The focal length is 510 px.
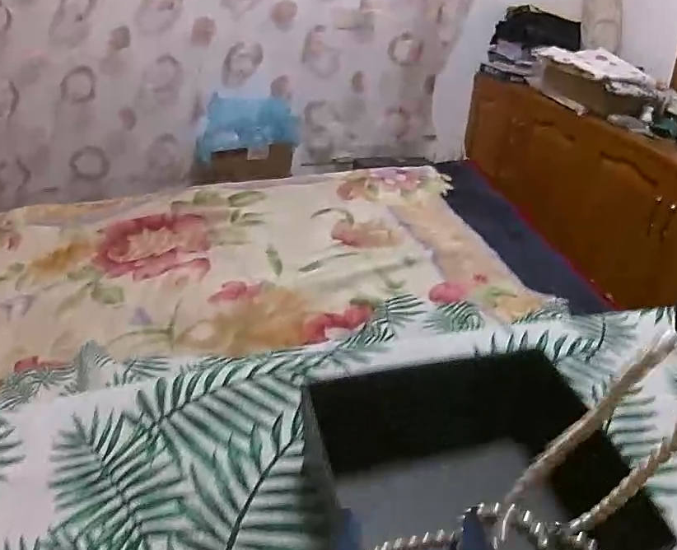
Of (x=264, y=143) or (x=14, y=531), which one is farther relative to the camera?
(x=264, y=143)

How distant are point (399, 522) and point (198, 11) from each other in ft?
6.394

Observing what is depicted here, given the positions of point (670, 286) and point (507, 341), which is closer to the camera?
point (507, 341)

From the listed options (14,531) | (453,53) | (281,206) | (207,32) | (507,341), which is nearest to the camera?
(14,531)

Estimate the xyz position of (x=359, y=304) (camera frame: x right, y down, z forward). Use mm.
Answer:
(36, 50, 864)

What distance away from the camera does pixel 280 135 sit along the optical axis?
1922mm

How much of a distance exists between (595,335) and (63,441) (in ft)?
1.228

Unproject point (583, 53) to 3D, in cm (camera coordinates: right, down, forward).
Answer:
(86.9, -90.2, 164.7)

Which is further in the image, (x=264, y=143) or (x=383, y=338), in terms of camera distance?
(x=264, y=143)

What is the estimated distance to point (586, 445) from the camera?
0.209 m

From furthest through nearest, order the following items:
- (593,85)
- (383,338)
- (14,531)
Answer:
(593,85) → (383,338) → (14,531)

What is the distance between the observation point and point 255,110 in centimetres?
191.4

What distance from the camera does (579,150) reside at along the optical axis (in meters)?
1.597

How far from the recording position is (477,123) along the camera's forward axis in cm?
217.6

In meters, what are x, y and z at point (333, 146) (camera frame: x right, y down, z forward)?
(-0.033, -0.548, 2.101)

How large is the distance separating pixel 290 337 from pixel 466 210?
26.67 inches

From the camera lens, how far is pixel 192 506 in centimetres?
22.5

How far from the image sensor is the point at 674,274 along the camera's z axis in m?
1.246

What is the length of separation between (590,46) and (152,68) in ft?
5.589

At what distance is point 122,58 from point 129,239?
3.338 ft

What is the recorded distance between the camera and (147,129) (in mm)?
1843

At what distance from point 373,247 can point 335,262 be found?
0.101m

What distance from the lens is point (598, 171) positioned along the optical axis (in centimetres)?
151.8
